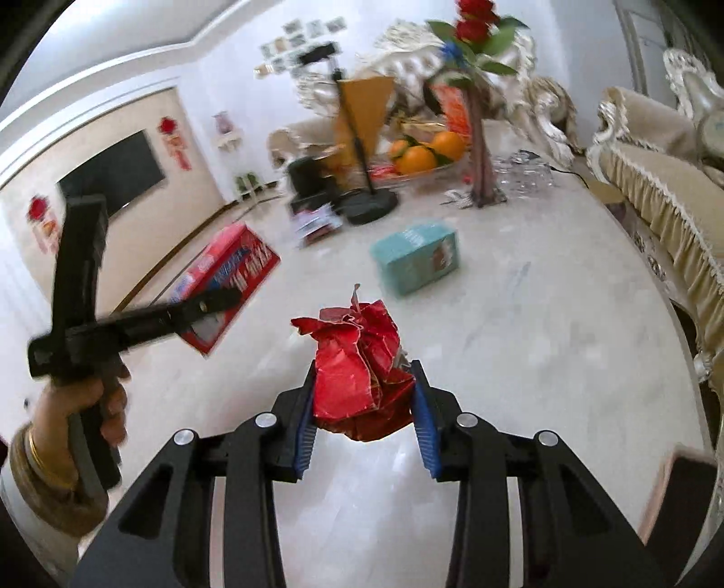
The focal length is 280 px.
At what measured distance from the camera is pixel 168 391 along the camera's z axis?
11.24 inches

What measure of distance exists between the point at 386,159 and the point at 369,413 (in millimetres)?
726

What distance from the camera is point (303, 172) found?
1.809 ft

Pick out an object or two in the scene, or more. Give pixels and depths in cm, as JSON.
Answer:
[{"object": "table", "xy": [543, 339], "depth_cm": 20.6}]

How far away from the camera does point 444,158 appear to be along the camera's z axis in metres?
0.49

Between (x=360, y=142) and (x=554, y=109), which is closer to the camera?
(x=360, y=142)

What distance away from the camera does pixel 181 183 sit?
259.5 cm

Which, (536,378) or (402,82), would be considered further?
(402,82)

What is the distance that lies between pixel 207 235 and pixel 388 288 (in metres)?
3.18

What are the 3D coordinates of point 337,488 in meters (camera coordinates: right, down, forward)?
(-0.021, 0.137, 0.165)

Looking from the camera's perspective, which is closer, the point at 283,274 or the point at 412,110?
the point at 283,274

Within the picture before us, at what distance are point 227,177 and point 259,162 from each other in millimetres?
503

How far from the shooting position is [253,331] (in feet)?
1.09

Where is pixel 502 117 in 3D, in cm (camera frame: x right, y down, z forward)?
(83.4, -110.3, 128.4)

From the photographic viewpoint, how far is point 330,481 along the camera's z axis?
0.17 meters

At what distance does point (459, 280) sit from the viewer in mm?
296

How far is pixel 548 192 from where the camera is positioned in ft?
1.30

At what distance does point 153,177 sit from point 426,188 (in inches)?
127.32
